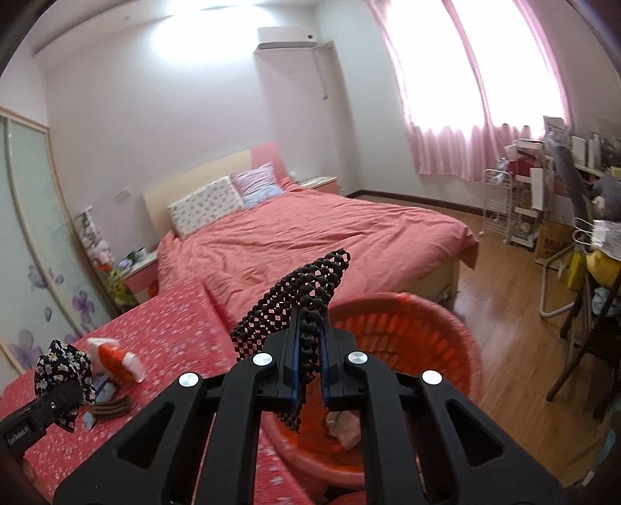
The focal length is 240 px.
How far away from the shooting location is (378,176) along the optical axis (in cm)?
284.1

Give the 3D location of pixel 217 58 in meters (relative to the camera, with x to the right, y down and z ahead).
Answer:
(-0.987, -2.074, 1.777)

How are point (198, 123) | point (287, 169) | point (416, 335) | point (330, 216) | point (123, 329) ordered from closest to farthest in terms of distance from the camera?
point (416, 335)
point (123, 329)
point (330, 216)
point (198, 123)
point (287, 169)

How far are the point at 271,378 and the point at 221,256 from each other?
1.331 metres

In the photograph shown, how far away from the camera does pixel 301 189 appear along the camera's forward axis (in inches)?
84.76

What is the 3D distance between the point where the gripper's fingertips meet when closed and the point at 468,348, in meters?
0.214

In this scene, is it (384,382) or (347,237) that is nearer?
(384,382)

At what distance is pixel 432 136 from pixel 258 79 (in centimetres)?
192.9

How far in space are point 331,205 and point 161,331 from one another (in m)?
1.377

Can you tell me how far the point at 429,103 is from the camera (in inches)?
68.54

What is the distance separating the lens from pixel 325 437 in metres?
0.350

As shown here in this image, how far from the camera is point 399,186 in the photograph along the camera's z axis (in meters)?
2.634

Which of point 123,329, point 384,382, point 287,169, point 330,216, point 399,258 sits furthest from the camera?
point 287,169

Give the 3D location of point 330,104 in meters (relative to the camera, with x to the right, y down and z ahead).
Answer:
(0.253, -1.890, 2.620)

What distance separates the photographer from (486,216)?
178.4cm

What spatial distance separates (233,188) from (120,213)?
1180 millimetres

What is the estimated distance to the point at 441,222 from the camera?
3.231ft

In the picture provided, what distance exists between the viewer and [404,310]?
1.050ft

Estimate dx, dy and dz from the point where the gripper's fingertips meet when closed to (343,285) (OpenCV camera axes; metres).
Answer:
(0.106, 0.069, 0.649)

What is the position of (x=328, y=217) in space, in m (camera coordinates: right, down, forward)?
(0.109, -0.211, 1.409)

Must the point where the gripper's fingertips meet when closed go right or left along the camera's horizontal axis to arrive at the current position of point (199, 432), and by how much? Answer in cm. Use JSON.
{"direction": "left", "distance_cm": 3.4}

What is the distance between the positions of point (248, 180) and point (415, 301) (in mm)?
2167

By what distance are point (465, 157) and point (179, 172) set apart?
2653 mm

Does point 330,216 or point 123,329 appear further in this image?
point 330,216

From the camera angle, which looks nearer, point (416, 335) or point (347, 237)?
point (416, 335)

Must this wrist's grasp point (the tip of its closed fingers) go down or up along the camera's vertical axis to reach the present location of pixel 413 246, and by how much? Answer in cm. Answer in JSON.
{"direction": "up", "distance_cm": 6.5}

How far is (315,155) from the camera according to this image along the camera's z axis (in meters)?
2.726
